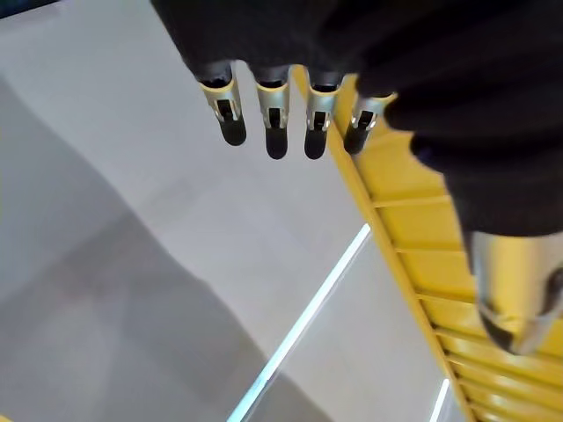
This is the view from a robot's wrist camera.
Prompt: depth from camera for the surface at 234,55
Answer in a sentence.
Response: The picture puts the surface at 234,55 at a depth of 3.1 in.

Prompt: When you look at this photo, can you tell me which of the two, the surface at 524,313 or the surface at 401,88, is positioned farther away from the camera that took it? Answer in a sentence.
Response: Out of the surface at 524,313 and the surface at 401,88, the one further from the camera is the surface at 524,313.

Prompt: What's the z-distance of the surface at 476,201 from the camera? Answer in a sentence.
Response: Seen from the camera, the surface at 476,201 lies at a depth of 3.2 in.

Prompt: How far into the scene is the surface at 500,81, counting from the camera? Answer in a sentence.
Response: The surface at 500,81 has a depth from the camera of 2.6 in.

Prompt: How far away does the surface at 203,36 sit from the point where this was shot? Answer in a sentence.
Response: From the lens, the surface at 203,36 is about 2.9 in away.

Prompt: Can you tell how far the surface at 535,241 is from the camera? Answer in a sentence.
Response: The z-distance from the camera to the surface at 535,241 is 3.6 in.

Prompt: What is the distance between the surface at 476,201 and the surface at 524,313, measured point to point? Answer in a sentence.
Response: The direct distance between the surface at 476,201 and the surface at 524,313 works out to 3.2 in.

